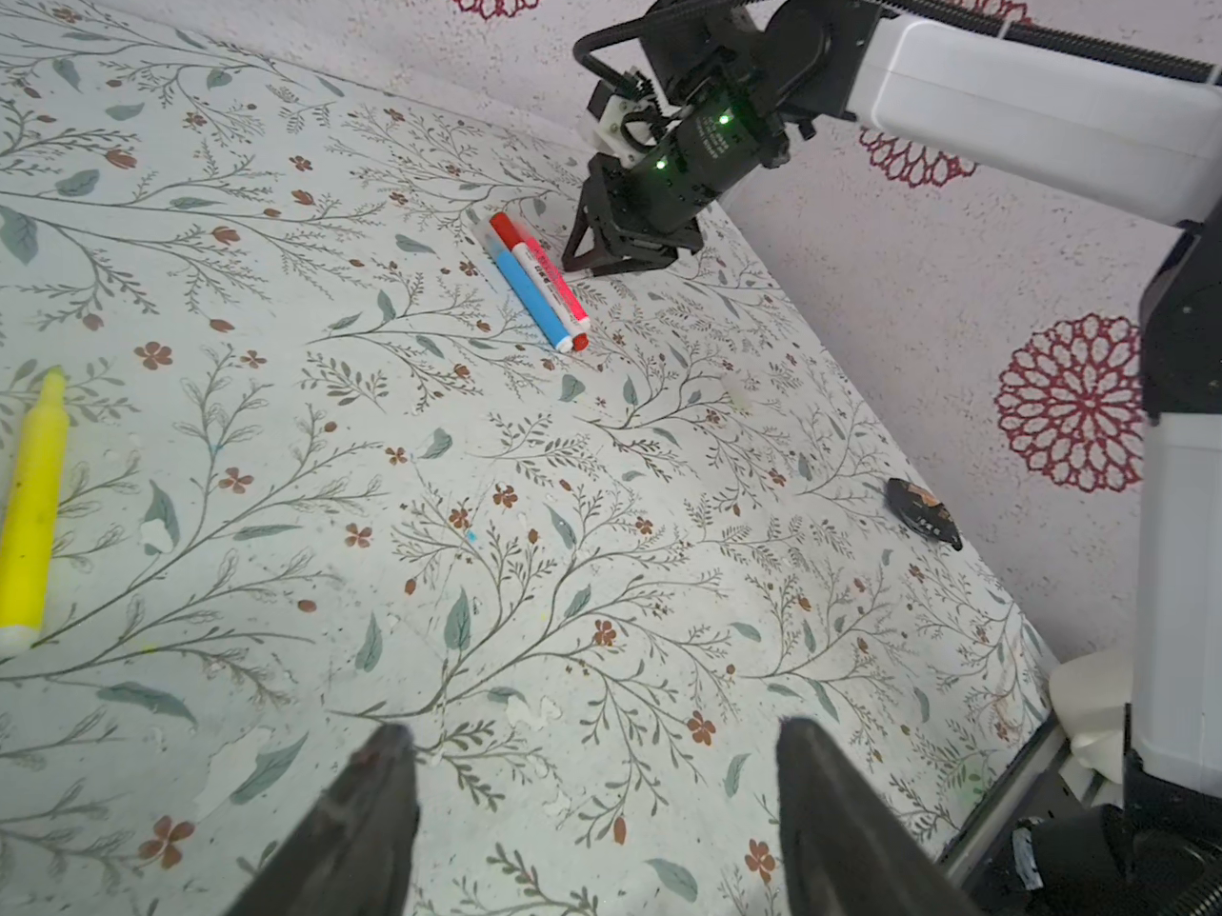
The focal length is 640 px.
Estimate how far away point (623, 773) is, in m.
0.325
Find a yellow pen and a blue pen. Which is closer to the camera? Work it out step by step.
Yellow pen: at (19, 583), depth ≈ 23.3 cm
Blue pen: at (520, 282), depth ≈ 52.8 cm
Comparison: 23.3 < 52.8
Closer: yellow pen
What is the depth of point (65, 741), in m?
0.224
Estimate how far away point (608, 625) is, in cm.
37.5
